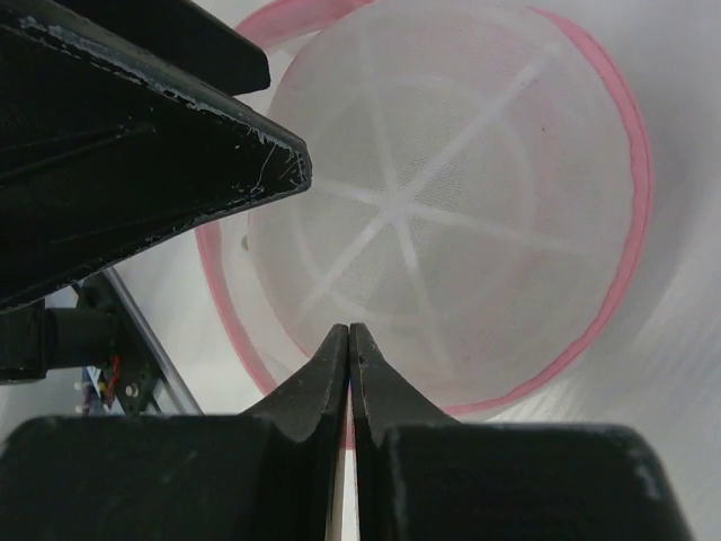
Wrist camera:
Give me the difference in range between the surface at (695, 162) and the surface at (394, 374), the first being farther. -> 0.070 meters
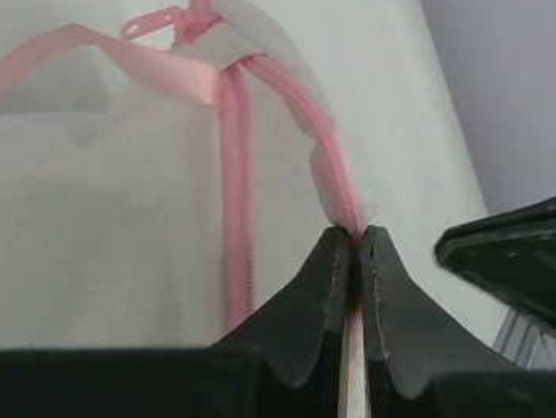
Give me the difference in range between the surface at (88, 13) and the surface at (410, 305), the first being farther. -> 0.200 meters
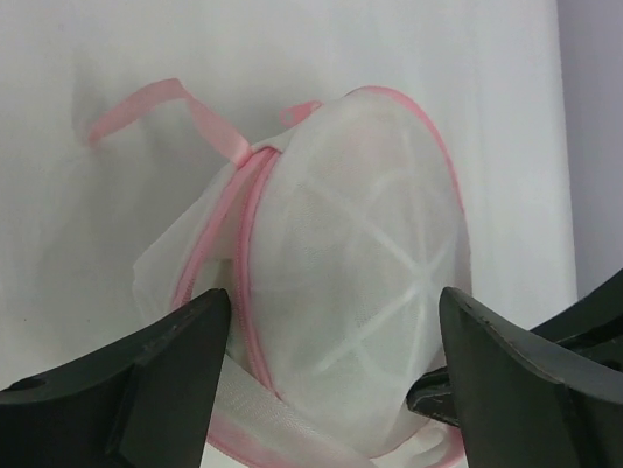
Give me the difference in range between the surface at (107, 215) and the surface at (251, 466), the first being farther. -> 0.027 meters
